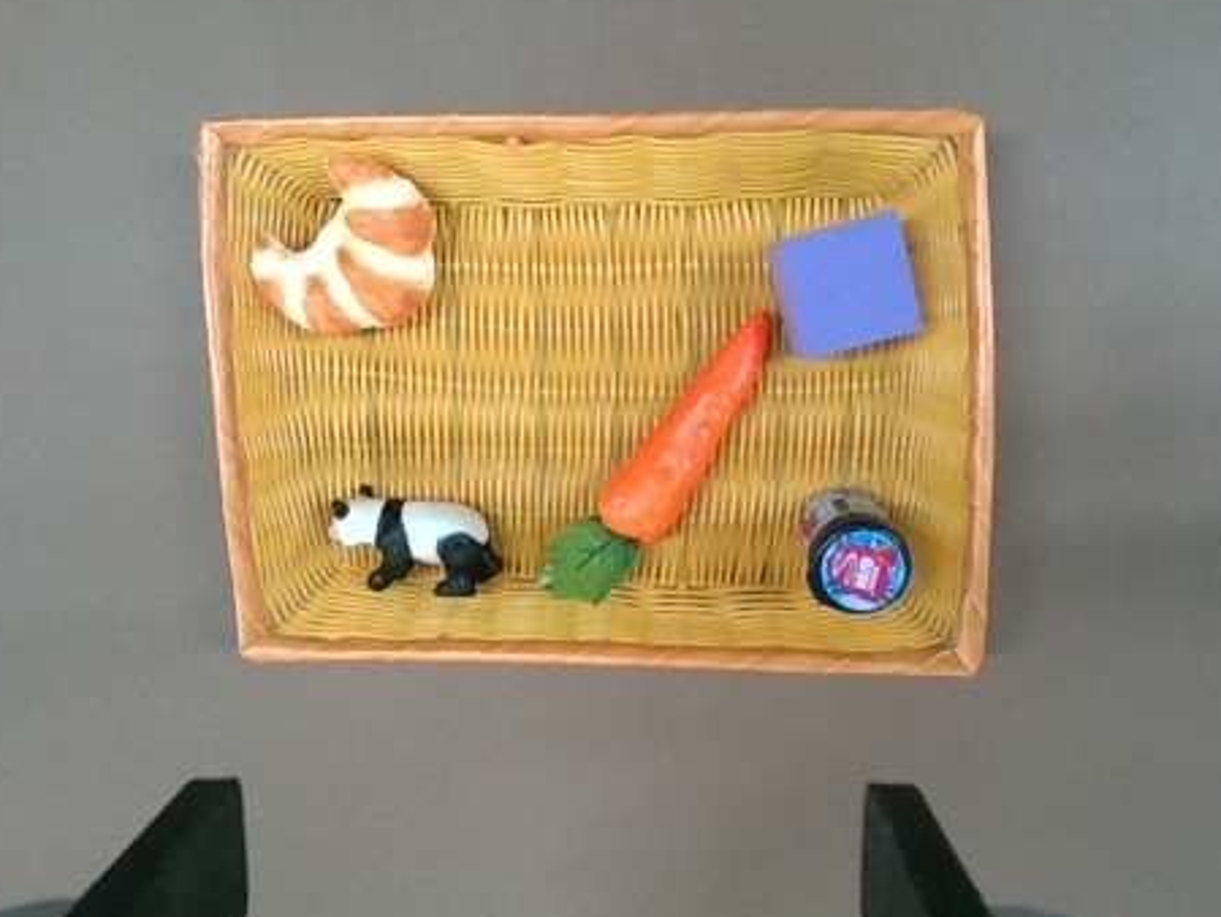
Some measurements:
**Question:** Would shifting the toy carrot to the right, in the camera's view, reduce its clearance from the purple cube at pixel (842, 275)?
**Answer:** yes

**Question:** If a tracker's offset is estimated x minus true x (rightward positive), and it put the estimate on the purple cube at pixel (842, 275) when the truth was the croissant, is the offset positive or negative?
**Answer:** positive

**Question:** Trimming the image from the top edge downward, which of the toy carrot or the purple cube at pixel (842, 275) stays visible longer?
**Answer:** the toy carrot

